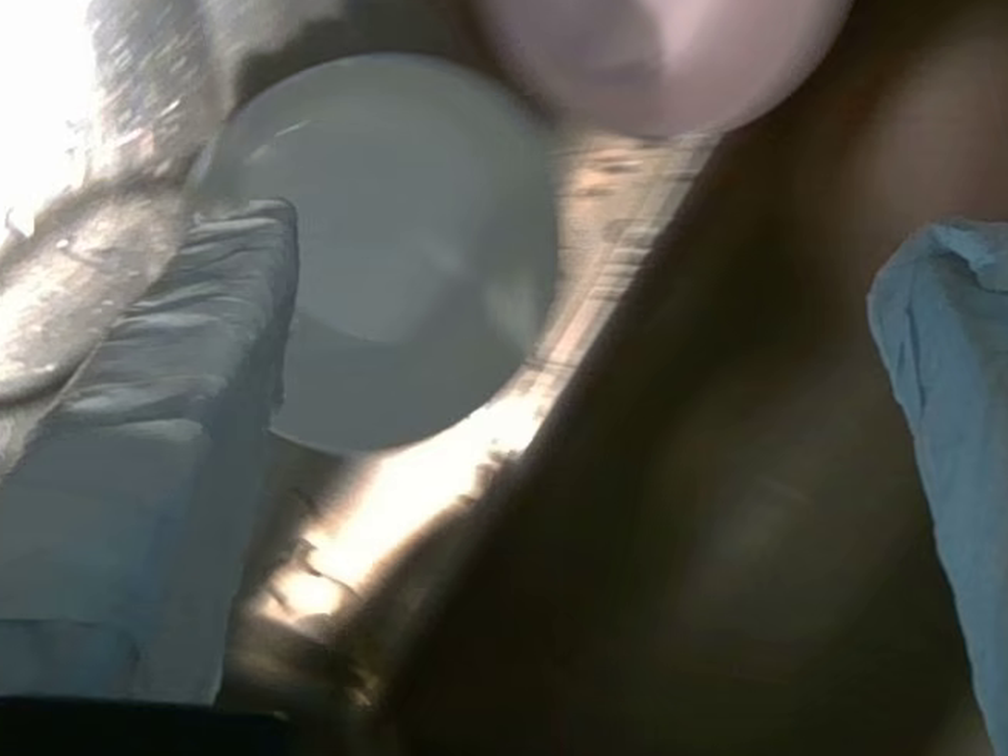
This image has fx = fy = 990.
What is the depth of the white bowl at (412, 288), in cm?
36.1
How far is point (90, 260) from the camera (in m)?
0.336
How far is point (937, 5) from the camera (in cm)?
30.5
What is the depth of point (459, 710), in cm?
35.1
